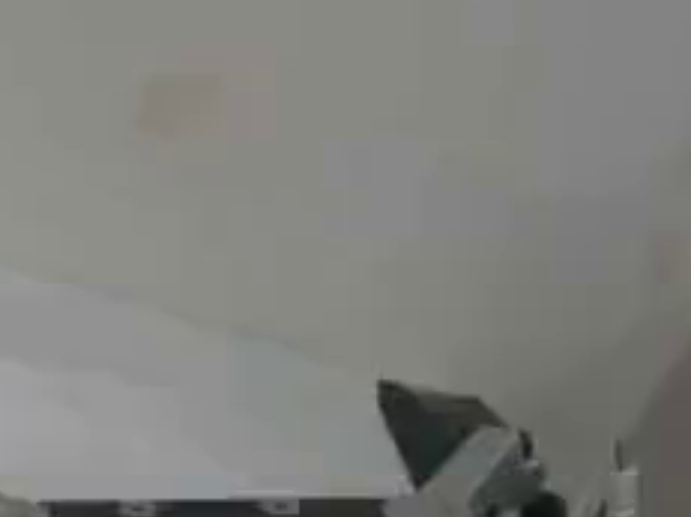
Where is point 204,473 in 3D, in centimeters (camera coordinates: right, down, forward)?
(-7.2, 10.7, 49.5)

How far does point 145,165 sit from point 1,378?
22.7 cm

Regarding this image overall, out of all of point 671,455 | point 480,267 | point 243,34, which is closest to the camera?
point 243,34

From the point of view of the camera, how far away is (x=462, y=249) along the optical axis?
28.15 inches

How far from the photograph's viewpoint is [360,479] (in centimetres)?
56.5

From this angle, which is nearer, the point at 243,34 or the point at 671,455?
the point at 243,34

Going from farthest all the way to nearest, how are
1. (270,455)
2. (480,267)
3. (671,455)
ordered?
1. (671,455)
2. (480,267)
3. (270,455)

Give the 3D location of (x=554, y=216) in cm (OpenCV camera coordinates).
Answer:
(14.0, -3.1, 72.2)

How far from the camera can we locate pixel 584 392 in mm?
776

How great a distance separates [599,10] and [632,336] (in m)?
0.239

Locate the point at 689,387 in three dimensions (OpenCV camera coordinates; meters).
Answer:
(0.244, 0.092, 0.790)

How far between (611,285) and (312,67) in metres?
0.271

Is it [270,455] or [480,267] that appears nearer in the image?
[270,455]

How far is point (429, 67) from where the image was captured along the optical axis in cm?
66.4

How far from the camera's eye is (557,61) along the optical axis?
0.682 meters

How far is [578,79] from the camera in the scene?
68.9 centimetres

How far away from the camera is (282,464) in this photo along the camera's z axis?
1.782 feet

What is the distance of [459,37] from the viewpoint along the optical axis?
2.169ft

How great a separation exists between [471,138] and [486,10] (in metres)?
0.086

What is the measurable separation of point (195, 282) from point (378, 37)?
207mm

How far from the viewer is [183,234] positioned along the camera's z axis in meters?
0.667

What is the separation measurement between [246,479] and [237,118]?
0.814ft
